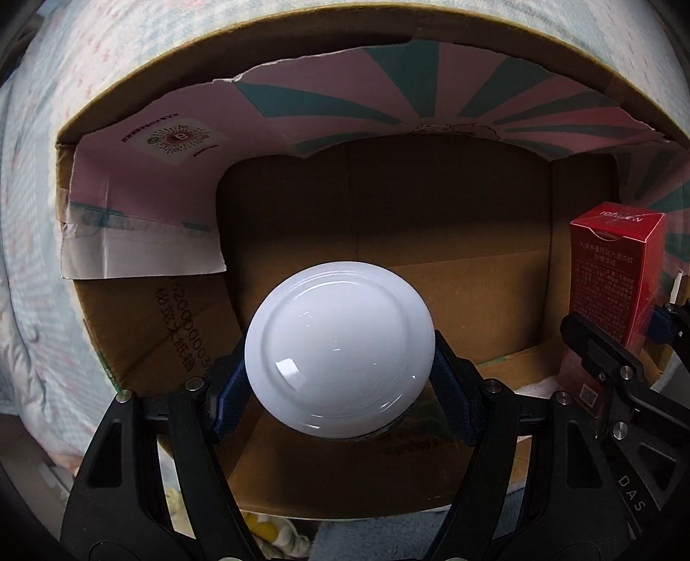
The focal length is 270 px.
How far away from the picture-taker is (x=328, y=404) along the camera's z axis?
2.91 inches

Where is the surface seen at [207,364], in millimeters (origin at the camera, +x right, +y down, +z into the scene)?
(-67, 49, 111)

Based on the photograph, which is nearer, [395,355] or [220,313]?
[395,355]

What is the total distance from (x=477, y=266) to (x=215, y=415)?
0.148 metres

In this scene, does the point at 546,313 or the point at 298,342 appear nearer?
the point at 298,342

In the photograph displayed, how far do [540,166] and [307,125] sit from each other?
139 millimetres

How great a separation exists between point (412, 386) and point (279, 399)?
42mm

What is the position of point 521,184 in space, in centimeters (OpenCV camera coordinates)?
(10.5, -4.8, 12.7)

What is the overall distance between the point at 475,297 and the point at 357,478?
0.402 feet

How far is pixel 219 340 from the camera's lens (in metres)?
0.124

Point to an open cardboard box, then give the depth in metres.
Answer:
(302, 61), 0.045 metres

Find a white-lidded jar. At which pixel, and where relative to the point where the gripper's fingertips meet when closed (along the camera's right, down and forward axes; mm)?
[339, 350], offset (-2, -6, -46)

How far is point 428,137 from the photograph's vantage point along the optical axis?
0.401 feet

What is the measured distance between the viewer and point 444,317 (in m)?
0.152

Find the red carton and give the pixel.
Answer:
(613, 272)

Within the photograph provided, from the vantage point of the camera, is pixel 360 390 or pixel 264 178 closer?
pixel 360 390

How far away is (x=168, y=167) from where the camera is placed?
8.6 cm

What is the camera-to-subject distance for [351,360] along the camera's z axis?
8.2cm

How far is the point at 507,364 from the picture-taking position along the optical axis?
143 millimetres

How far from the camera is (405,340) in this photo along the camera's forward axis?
8.4cm
